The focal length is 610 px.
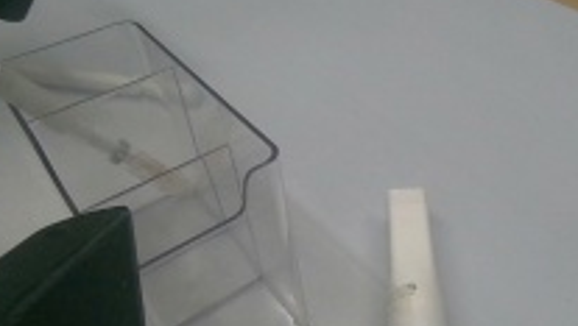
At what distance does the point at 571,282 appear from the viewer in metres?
0.261

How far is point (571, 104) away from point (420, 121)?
0.317 ft

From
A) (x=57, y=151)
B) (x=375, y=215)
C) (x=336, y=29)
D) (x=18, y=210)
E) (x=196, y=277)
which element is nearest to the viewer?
(x=196, y=277)

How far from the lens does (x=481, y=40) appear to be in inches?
17.00

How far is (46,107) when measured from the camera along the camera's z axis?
23.6 cm

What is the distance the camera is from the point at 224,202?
0.751 ft

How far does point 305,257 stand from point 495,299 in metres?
0.091

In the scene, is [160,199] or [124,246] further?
[160,199]

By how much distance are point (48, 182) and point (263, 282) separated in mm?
190

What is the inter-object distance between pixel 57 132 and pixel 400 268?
14.6cm

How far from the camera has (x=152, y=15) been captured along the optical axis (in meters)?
0.510

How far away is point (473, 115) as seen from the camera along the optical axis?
1.199ft

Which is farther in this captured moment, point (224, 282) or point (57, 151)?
point (57, 151)

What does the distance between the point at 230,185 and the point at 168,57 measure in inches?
2.37

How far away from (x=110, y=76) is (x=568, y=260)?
0.226 m

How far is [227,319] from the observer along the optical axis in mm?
219

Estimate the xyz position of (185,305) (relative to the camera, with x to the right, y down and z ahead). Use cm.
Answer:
(-3.3, 4.7, 20.3)

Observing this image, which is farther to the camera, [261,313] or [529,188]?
[529,188]

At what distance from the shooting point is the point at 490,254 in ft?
0.917

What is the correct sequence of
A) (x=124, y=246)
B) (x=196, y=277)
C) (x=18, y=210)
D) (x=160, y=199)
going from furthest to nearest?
(x=18, y=210) > (x=160, y=199) > (x=196, y=277) > (x=124, y=246)

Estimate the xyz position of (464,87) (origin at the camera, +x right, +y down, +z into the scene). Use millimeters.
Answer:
(116, -50, 389)

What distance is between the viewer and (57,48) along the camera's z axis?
269 mm

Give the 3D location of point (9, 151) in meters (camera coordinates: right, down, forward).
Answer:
(-0.165, -0.006, 0.388)
